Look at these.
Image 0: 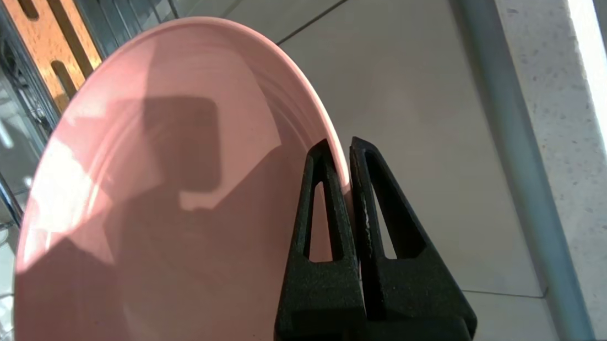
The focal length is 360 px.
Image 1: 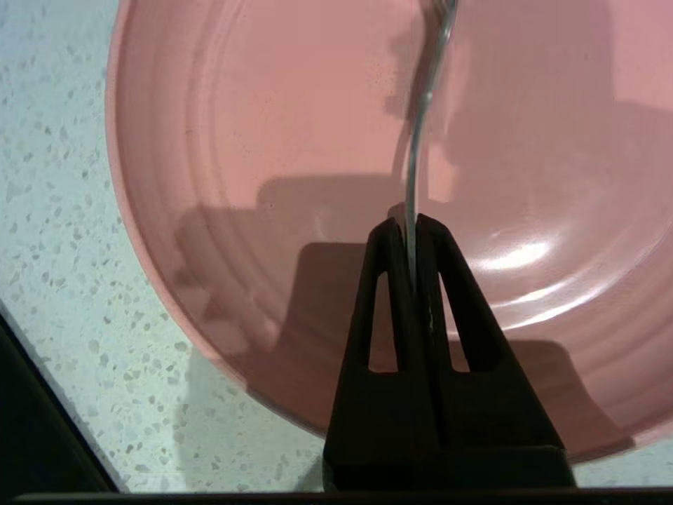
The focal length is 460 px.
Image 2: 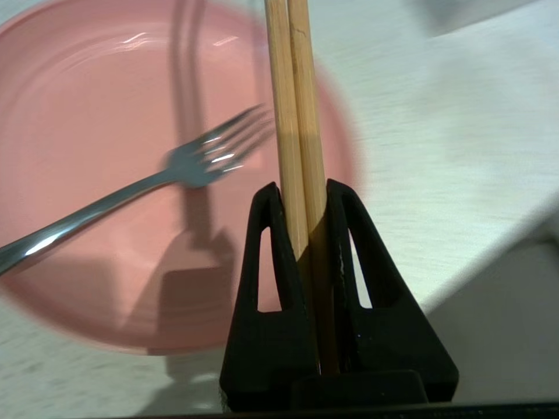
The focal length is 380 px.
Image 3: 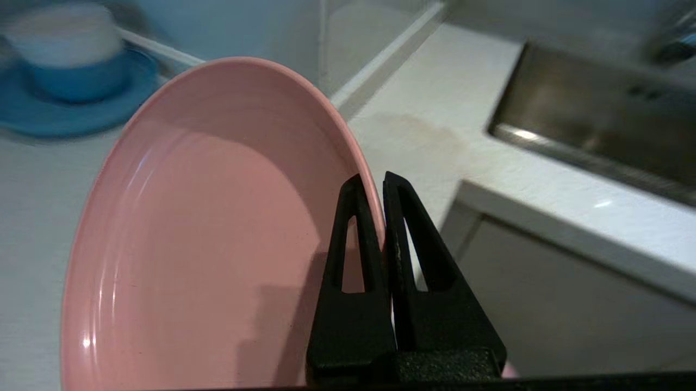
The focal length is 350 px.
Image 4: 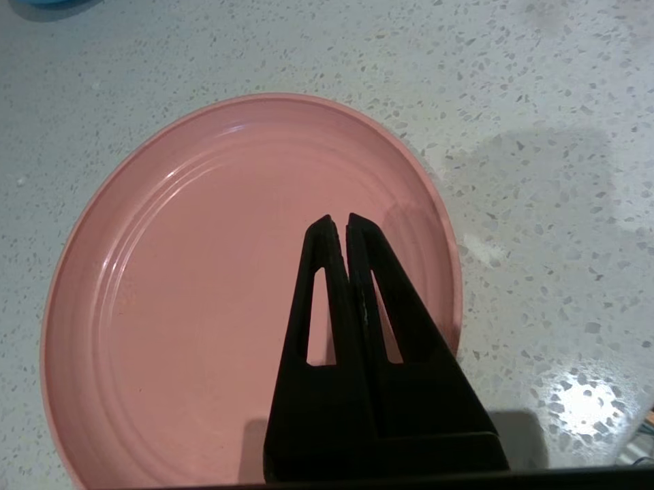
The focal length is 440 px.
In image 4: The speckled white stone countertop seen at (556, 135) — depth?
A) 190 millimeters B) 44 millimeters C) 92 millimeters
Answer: A
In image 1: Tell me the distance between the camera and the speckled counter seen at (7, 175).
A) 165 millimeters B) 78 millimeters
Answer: A
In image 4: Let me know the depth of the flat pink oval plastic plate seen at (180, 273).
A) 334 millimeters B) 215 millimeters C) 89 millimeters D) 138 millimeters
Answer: B
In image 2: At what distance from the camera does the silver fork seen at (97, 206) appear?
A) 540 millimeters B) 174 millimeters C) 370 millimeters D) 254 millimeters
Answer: B
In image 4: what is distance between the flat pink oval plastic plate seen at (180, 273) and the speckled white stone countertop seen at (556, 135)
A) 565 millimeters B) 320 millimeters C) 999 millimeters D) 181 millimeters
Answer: D
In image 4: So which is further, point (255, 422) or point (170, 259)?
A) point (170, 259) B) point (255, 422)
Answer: A
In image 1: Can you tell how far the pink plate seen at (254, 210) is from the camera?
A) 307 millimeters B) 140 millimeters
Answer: B
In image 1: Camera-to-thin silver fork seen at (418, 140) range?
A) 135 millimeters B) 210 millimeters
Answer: A
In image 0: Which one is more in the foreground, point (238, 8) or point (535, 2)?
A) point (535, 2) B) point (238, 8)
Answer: A
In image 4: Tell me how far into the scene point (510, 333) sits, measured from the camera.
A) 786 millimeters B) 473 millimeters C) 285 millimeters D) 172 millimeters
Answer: D
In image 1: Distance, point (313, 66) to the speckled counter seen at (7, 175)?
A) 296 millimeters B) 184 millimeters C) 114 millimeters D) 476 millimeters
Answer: C
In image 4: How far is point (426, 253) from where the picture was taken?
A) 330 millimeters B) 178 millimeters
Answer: B
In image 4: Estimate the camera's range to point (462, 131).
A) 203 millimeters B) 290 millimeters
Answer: A
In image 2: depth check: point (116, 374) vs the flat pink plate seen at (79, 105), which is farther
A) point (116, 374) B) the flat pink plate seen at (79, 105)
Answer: B
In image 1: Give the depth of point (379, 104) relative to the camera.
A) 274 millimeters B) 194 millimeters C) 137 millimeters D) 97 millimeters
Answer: C
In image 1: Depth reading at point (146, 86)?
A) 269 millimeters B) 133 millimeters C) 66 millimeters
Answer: B
